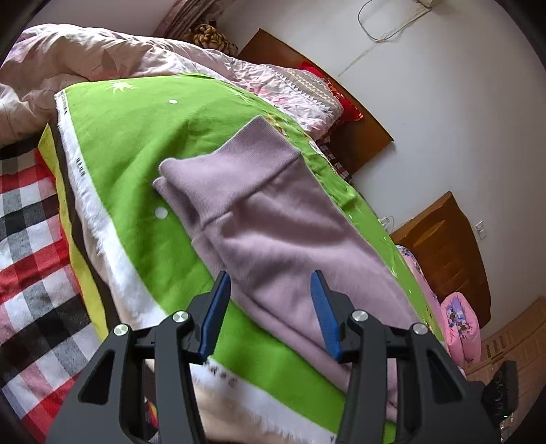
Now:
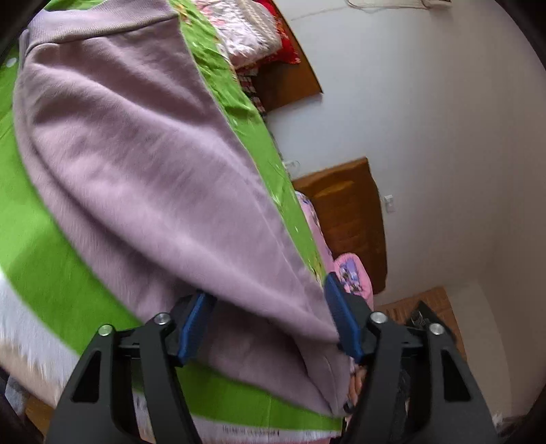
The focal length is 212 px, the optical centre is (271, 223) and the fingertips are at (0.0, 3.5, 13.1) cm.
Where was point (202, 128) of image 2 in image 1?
[345, 245]
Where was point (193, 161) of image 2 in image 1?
[356, 279]
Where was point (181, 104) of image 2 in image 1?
[329, 232]
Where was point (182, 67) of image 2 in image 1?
[321, 200]
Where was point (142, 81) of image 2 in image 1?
[303, 225]
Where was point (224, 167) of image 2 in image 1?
[369, 274]
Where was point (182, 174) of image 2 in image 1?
[354, 291]
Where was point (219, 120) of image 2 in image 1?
[353, 233]
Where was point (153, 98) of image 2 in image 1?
[313, 237]
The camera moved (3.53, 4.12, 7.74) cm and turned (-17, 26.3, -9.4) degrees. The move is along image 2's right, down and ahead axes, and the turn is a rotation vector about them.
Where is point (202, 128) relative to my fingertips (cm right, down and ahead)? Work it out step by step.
Match in image 1: (345, 245)
Lens distortion: too large to triangulate
Estimated depth ≈ 16.2 cm
Right of the camera ≈ -5.9 cm
Down from the camera ≈ -8.2 cm
Offset = (right, down, depth) - fingertips = (-5.9, -8.2, 16.2) - (0.0, 3.5, 13.1) = (-5.9, -11.7, 3.1) cm
Between the fingers? no
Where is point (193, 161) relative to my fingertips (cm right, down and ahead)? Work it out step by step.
Match in image 1: (356, 279)
Lens distortion: too large to triangulate
Estimated depth ≈ 13.3 cm
Right of the camera ≈ -5.3 cm
Down from the camera ≈ -4.2 cm
Offset = (right, down, depth) - fingertips = (-5.3, -4.2, 13.3) - (0.0, 3.5, 13.1) = (-5.3, -7.7, 0.2) cm
Between the fingers? no
